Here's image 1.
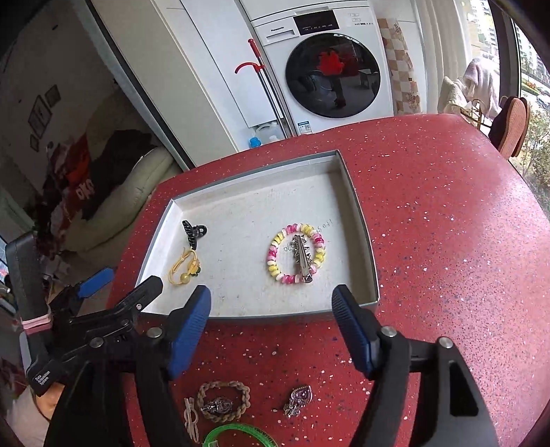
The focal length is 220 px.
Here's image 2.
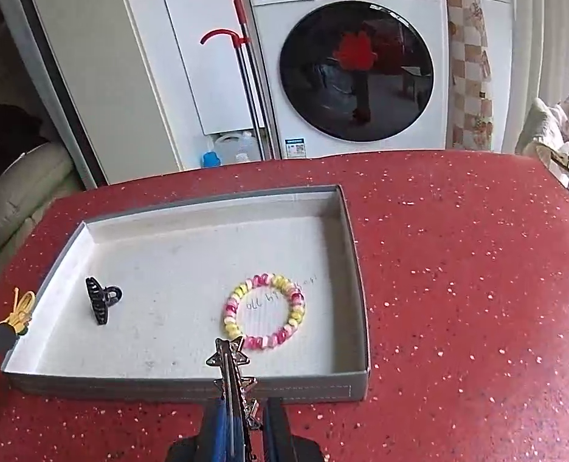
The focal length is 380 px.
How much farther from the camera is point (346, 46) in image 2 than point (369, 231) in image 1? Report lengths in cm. 86.5 centimeters
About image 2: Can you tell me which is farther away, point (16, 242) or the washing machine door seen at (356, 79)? The washing machine door seen at (356, 79)
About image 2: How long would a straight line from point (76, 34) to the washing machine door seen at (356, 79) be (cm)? Around 84.5 centimeters
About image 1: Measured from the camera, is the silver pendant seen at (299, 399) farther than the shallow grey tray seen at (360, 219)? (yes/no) No
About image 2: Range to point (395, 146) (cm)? Around 128.4 centimeters
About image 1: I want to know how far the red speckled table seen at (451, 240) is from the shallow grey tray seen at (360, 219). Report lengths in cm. Around 11.4 centimeters
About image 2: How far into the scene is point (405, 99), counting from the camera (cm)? Around 118.0 centimeters
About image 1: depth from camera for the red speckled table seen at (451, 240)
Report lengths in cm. Around 17.6 centimeters
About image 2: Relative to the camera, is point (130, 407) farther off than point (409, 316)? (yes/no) No
